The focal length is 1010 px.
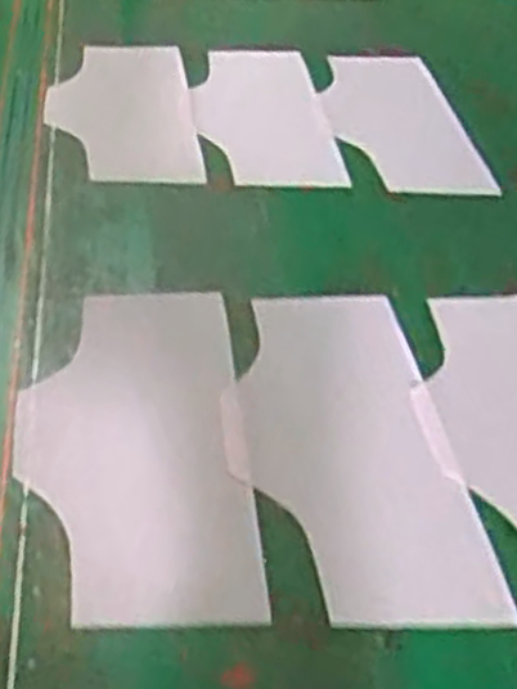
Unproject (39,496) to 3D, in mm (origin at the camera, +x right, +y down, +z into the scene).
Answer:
(-150, 104, 690)

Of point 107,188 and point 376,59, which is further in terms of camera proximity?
point 376,59

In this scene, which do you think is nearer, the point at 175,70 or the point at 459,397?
the point at 459,397

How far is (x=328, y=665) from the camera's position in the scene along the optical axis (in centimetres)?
62.2

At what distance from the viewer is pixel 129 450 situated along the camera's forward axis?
2.403 feet

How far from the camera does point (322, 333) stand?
860 mm

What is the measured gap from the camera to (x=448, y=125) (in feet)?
4.04

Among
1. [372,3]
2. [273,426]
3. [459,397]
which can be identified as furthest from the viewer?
[372,3]

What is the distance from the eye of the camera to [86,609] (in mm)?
628

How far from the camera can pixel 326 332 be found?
86.0 cm

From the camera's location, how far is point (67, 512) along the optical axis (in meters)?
0.68

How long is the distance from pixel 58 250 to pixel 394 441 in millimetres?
354

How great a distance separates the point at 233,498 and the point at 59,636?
158mm

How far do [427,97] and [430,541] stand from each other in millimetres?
726

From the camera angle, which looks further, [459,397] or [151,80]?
[151,80]

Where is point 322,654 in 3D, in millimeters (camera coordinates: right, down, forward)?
(37, 186, 627)

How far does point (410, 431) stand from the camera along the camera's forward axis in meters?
0.78

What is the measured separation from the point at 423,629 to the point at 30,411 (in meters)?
0.32

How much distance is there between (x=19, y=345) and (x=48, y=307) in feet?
0.17

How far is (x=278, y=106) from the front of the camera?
4.069ft

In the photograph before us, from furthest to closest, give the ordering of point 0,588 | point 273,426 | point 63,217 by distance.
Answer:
point 63,217
point 273,426
point 0,588

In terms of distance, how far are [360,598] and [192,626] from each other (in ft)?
0.35

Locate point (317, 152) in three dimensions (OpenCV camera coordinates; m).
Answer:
(0.071, -0.232, 1.208)
